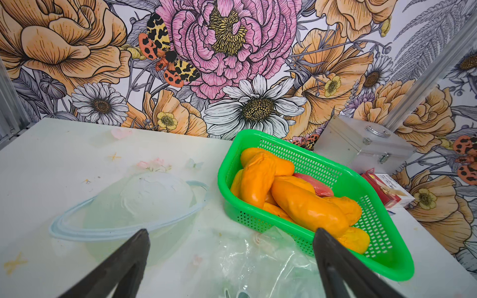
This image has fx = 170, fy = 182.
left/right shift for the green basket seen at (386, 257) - Right by 290 mm
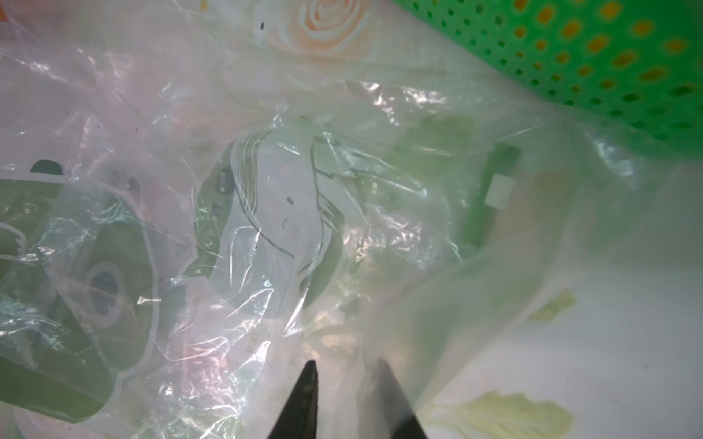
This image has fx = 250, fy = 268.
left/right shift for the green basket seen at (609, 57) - Right by 76 mm
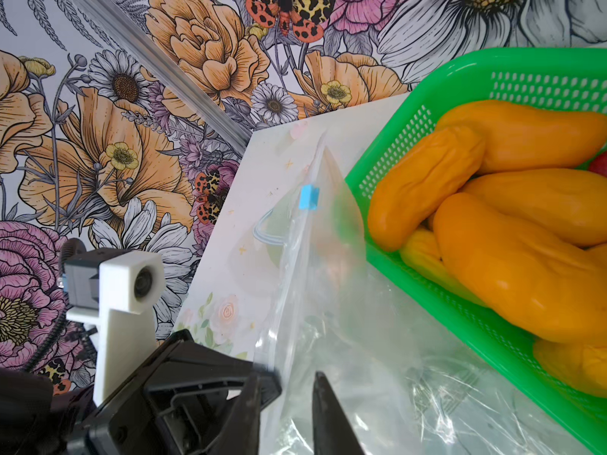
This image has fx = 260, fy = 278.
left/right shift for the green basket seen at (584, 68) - Right by 277 mm
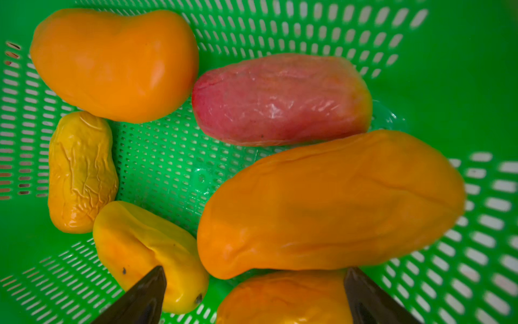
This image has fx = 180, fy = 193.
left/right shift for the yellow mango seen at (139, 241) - Left by 100 mm
